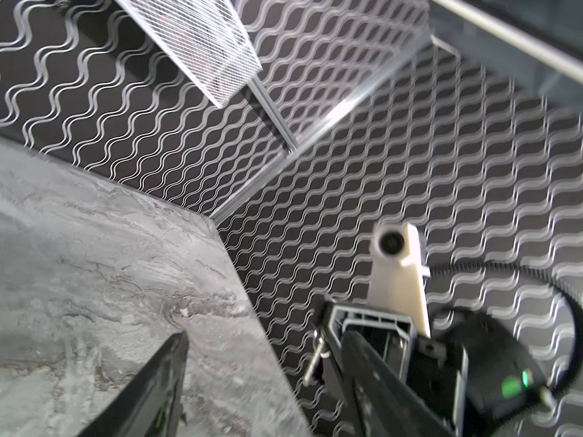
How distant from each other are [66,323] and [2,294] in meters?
0.07

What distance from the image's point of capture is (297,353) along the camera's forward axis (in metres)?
0.74

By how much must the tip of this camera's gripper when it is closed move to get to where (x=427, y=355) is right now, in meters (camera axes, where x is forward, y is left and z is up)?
(0.091, -0.104, -0.043)

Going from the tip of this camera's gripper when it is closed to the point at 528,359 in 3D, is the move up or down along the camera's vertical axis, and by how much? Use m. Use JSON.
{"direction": "down", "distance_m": 0.054}

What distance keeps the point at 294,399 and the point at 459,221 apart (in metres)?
0.60

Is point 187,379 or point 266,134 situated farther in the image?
point 266,134

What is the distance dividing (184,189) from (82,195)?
311 mm

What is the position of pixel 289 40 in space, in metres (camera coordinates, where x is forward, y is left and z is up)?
(0.566, 0.007, 0.399)

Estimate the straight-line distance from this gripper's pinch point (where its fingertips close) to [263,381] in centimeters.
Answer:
59.7

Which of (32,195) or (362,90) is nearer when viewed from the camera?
(32,195)

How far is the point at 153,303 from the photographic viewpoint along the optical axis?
0.44m

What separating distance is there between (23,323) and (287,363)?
631mm

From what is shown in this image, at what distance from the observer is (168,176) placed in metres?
0.66

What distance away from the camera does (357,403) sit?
3.40 inches

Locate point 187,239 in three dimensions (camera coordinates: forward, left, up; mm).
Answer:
(662, 296, -52)

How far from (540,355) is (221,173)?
856mm

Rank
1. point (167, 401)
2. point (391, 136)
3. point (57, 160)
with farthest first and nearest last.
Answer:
point (391, 136) → point (57, 160) → point (167, 401)

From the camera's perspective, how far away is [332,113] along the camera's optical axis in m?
0.85

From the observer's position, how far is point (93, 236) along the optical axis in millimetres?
403

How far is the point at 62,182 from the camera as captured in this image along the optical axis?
0.41m

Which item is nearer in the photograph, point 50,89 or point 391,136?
point 50,89

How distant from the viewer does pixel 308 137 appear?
2.827ft

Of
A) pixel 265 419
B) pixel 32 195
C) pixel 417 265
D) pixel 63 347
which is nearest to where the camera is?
pixel 417 265

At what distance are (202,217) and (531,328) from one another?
862mm

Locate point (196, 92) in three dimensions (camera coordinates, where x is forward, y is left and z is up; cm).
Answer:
(53.4, 22.2, 27.4)

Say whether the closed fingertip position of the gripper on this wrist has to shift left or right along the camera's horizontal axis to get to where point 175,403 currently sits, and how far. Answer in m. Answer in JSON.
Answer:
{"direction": "left", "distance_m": 0.029}

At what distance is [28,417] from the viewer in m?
0.23
